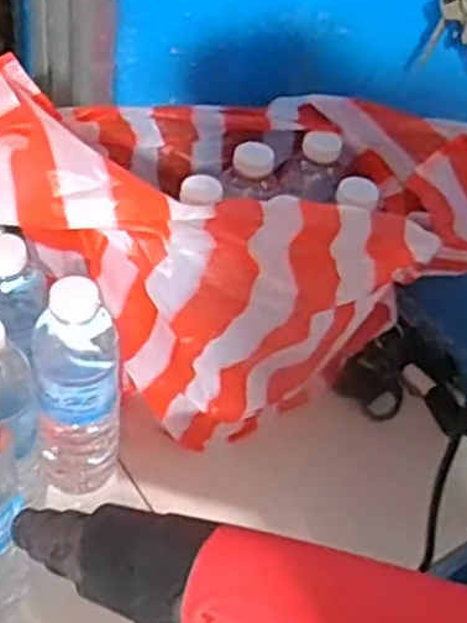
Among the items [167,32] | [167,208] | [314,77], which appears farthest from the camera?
[314,77]

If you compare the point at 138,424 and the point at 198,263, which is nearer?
the point at 198,263

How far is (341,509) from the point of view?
703 millimetres

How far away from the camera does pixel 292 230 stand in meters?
0.51

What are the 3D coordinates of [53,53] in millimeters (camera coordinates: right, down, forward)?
(-165, -237, 740)

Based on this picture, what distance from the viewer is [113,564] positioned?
0.43 meters

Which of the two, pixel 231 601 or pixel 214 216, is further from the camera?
pixel 214 216

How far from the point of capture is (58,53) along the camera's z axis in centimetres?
73.1

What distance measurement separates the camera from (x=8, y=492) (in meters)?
0.50

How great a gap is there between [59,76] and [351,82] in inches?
10.66

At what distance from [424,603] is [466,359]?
0.42 meters

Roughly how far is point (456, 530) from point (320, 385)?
0.533 ft

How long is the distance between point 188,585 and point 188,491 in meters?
0.28

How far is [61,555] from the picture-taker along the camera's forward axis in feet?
1.50

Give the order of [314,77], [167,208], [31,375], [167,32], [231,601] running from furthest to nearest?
[314,77]
[167,32]
[31,375]
[167,208]
[231,601]

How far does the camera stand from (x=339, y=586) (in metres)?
0.40

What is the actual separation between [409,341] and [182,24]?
1.193ft

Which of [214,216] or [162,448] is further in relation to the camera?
[162,448]

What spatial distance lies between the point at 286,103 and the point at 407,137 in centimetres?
10.3

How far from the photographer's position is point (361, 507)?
705 mm

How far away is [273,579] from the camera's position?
1.314ft

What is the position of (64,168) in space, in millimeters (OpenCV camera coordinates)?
(-96, -81, 462)

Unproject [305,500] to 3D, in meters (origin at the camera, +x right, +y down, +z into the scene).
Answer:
(0.060, 0.158, 0.703)
